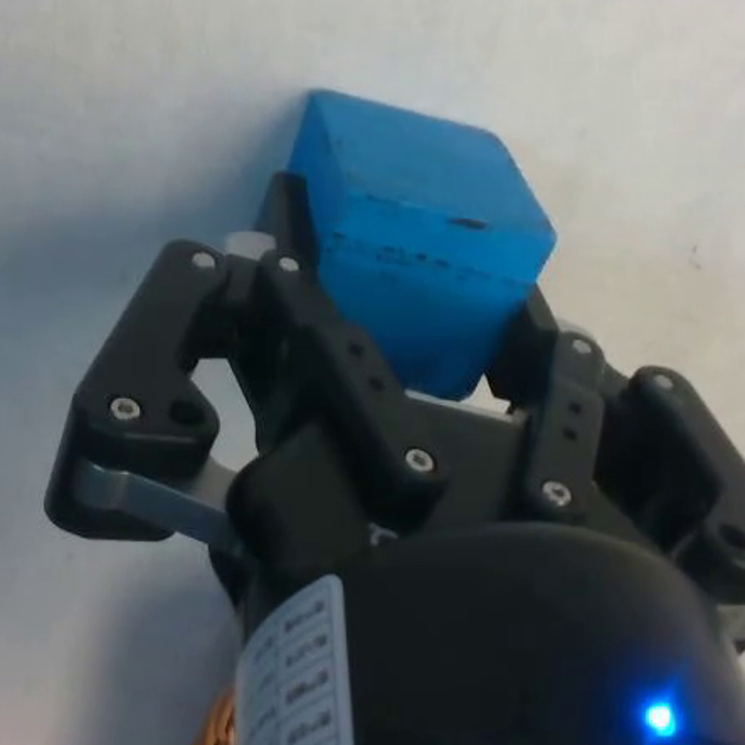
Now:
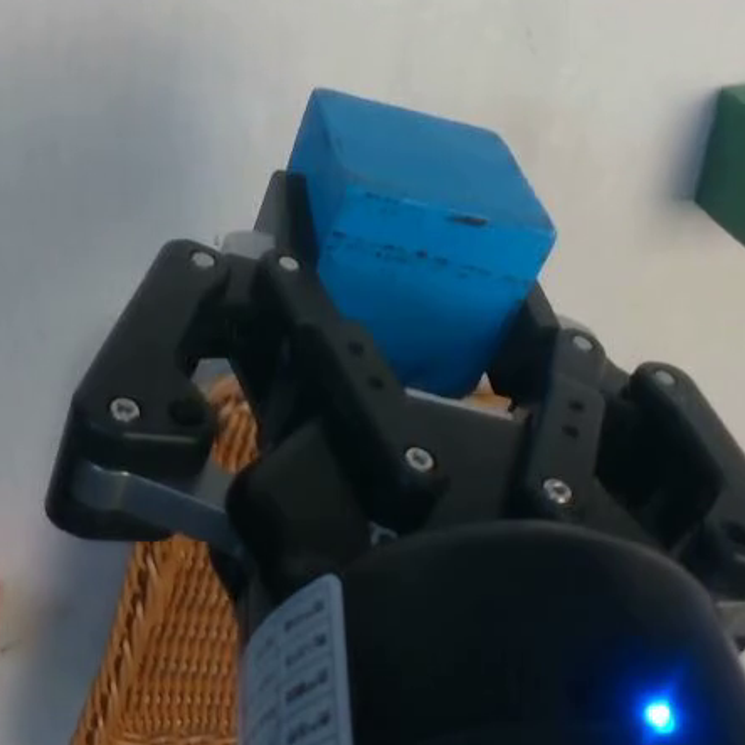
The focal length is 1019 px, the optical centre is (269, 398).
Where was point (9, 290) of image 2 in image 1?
[33, 515]
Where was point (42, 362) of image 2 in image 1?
[69, 583]
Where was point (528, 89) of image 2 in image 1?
[685, 310]
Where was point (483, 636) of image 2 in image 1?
on the gripper
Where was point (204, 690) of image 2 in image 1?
out of view
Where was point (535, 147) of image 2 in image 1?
[683, 368]
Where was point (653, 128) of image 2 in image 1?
out of view
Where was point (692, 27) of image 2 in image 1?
out of view
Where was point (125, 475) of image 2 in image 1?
moved
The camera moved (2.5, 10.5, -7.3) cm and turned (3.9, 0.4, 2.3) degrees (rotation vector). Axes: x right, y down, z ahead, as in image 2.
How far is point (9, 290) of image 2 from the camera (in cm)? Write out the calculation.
Match in image 1: (33, 515)
Lens distortion: small
Without the rotation = (33, 515) rotated by (-3.9, -0.4, -2.3) degrees = (29, 596)
Disparity in y = 596 - 290 = 306 px
Pixels from centre = 596 - 398 = 198 px
Depth = (focal length * move down - pixels from centre * move ahead) / disparity = (1019 * 10.5 - 198 * (-7.3)) / 306 = (10699.5 - (-1445.4)) / 306 = 12144.9 / 306 = 39.7 cm
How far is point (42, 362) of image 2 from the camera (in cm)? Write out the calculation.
Match in image 1: (69, 583)
Lens distortion: small
Without the rotation = (69, 583) rotated by (-3.9, -0.4, -2.3) degrees = (68, 664)
Disparity in y = 664 - 362 = 302 px
Pixels from centre = 664 - 398 = 266 px
Depth = (focal length * move down - pixels from centre * move ahead) / disparity = (1019 * 10.5 - 266 * (-7.3)) / 302 = (10699.5 - (-1941.8)) / 302 = 12641.3 / 302 = 41.9 cm
